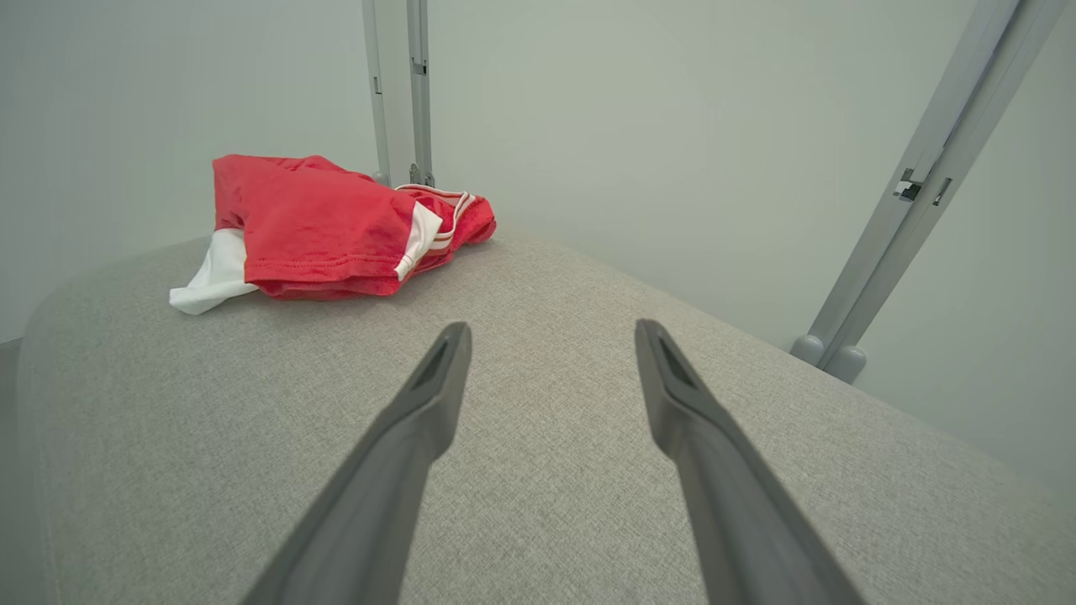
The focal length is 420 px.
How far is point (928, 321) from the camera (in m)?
0.526
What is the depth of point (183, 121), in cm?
70.5
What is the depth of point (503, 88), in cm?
84.0
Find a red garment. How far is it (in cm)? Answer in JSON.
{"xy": [330, 225], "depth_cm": 32.5}
